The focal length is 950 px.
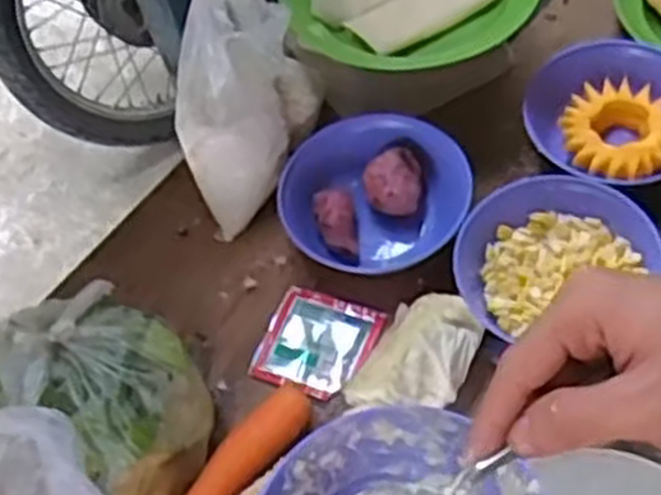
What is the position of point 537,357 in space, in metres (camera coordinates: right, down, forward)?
(0.078, 0.042, 0.356)

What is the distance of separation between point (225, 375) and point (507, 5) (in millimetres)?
387

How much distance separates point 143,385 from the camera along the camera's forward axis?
63.4cm

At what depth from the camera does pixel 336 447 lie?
50.4 cm

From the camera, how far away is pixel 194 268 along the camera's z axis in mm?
803

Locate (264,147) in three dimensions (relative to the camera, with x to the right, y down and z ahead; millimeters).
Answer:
(-53, -82, 778)

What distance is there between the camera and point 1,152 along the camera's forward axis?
236.9 centimetres

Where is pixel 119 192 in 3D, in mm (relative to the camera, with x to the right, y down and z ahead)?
(-475, -127, 2182)

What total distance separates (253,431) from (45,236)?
1.605m

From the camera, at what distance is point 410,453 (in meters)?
0.510

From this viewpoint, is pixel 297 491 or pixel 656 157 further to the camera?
pixel 656 157

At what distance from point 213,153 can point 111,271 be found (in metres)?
0.131

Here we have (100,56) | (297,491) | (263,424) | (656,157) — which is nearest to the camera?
(297,491)

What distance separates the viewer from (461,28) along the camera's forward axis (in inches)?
31.41

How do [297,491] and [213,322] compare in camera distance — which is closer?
[297,491]

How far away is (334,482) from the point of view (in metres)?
0.514

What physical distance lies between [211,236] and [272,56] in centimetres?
16.4

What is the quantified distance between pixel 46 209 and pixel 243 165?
1.551 metres

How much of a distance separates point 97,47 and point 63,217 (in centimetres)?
39.9

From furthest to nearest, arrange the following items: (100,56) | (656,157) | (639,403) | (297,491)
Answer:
(100,56) → (656,157) → (297,491) → (639,403)

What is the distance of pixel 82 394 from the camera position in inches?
24.72

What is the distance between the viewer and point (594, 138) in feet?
2.560
